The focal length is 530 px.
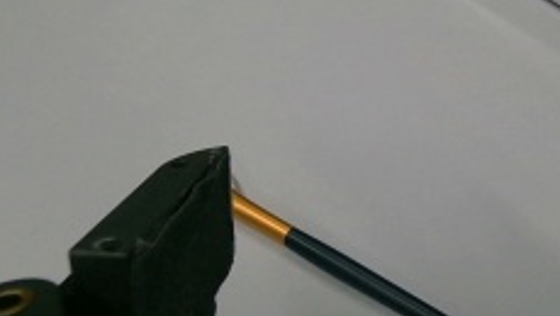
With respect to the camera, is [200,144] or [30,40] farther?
[30,40]

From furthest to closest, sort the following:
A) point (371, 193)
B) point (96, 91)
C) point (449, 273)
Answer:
point (96, 91) > point (371, 193) > point (449, 273)

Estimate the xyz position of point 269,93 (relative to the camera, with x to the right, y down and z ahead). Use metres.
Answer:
(-0.004, -0.030, 0.252)

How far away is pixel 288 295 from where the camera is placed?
18.2 cm

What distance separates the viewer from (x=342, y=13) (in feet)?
0.948

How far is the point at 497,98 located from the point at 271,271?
127mm

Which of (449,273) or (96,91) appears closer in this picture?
(449,273)

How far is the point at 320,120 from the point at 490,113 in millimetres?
76

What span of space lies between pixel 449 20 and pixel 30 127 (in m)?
0.210

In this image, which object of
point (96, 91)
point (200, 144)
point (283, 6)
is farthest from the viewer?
point (283, 6)

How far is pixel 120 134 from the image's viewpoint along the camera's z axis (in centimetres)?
24.8

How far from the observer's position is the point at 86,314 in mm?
71

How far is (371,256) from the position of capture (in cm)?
18.6

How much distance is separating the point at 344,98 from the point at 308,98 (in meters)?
0.017

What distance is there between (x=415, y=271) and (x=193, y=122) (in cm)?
12.1

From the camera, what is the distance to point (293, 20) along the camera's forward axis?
0.290 m

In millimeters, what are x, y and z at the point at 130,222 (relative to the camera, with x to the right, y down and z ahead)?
(-20, 9, 76)

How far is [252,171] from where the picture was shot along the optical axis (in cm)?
22.1

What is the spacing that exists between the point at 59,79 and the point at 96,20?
0.167 feet

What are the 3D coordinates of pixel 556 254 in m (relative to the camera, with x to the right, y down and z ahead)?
(0.097, 0.034, 0.174)

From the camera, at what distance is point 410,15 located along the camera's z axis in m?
0.280

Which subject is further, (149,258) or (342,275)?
(342,275)

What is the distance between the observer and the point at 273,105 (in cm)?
24.6
